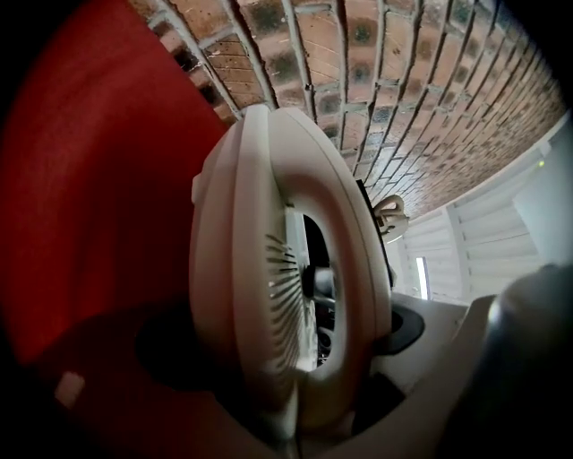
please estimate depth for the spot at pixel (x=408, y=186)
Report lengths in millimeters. 567
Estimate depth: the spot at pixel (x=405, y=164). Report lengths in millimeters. 393
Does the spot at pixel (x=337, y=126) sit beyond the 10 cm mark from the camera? Yes
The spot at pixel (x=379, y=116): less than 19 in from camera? Yes
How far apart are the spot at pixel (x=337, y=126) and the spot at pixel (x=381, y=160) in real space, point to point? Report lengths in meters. 0.243
